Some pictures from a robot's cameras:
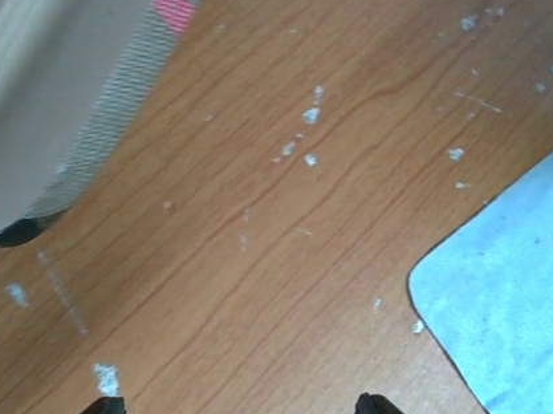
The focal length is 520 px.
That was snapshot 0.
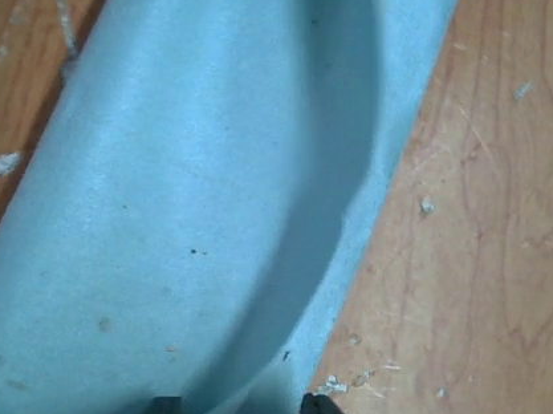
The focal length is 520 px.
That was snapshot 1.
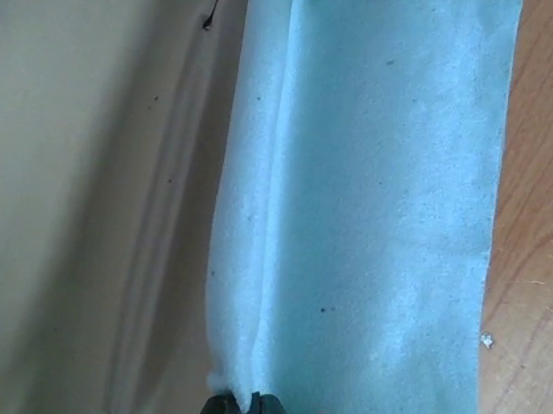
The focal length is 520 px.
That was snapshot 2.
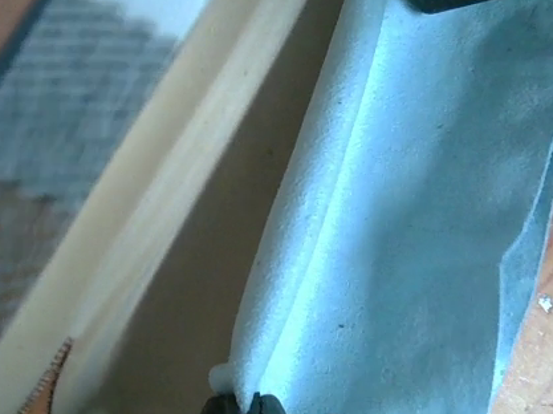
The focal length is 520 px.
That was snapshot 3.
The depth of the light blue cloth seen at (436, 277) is 11 cm.
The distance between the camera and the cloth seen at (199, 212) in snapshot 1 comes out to 10 cm.
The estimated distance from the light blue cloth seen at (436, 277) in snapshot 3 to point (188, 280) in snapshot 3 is 5 cm.
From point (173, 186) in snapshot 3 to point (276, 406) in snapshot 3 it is 6 cm.
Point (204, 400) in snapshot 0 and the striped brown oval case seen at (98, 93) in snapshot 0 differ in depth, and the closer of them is the striped brown oval case seen at (98, 93) in snapshot 0.
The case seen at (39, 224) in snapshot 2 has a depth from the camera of 11 cm.
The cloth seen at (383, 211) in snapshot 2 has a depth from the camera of 11 cm.
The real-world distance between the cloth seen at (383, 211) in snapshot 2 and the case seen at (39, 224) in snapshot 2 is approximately 7 cm.
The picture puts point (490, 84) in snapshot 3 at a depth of 12 cm.
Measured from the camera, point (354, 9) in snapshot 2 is 12 cm away.
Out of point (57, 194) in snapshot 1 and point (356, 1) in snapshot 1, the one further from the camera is point (356, 1) in snapshot 1.
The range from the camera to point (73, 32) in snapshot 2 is 11 cm.
